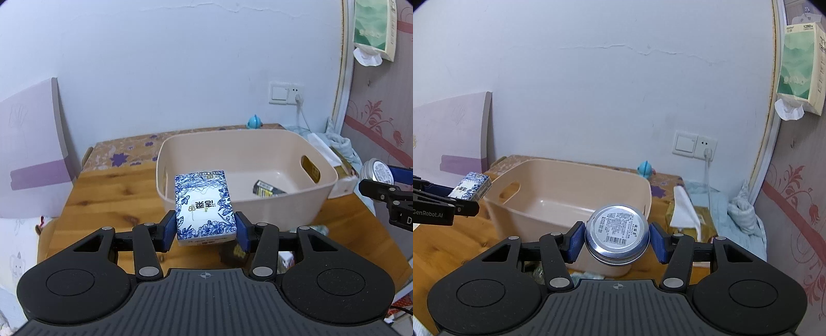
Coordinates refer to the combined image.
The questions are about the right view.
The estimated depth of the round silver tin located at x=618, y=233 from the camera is 12.7 cm.
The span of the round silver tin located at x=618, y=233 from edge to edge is 4.3 cm.
